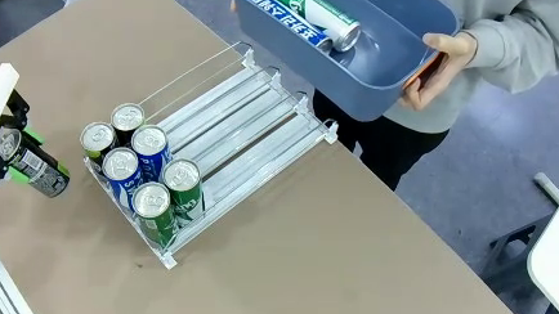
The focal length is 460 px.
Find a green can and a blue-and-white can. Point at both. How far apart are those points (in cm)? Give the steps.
Green can: pixel (180, 175), depth ~ 62.3 cm
Blue-and-white can: pixel (120, 166), depth ~ 62.3 cm
Difference across the image ~ 8.7 cm
Depth difference = 62.3 - 62.3 = 0.0 cm
Total distance = sqrt(difference across the image**2 + depth difference**2) = sqrt(8.7**2 + 0.0**2) = 8.7 cm
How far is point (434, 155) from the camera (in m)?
1.888
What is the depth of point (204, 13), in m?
2.095
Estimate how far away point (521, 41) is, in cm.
54.6
